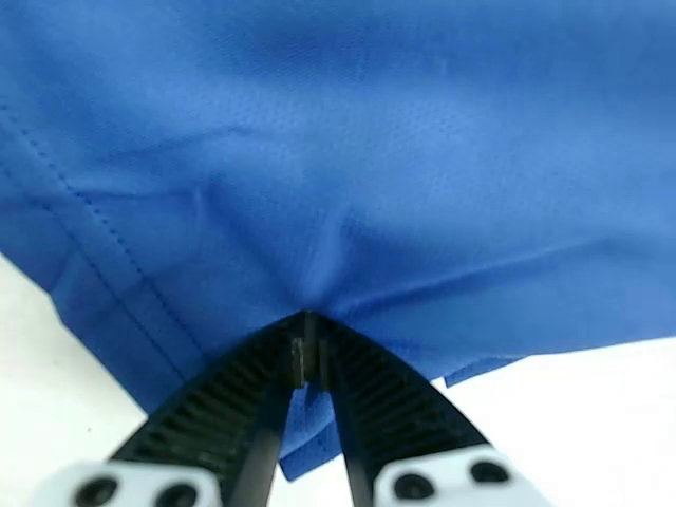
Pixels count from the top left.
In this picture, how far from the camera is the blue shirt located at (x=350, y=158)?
4.6 inches or so.

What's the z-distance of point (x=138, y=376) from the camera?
Its depth is about 4.8 inches.

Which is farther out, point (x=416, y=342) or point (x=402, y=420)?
Point (x=416, y=342) is more distant.

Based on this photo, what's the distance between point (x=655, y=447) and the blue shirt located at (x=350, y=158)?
Roughly 4.9 inches in a straight line.

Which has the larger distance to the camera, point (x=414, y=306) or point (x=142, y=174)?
It's point (x=414, y=306).

